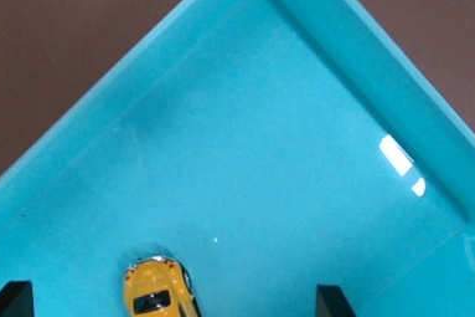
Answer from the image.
Along the gripper's pointing direction, would the turquoise bin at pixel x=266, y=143 lie beyond a 300 mm advance? Return a boolean.
Answer:
False
Which way is the turquoise bin from the gripper, left or right?
Answer:
right
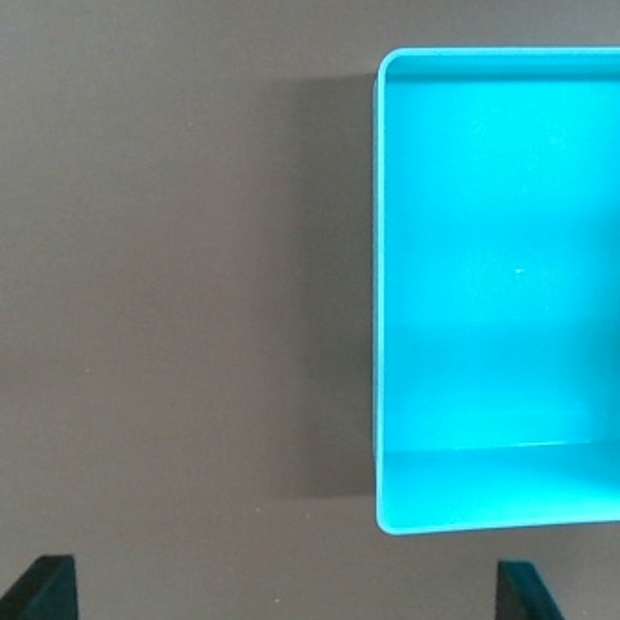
Along the gripper's pointing direction, would the turquoise bin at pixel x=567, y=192 lie beyond a 170 mm advance? Return a boolean.
Answer:
True
Which way is the turquoise bin from the gripper, left or right?
Answer:
right
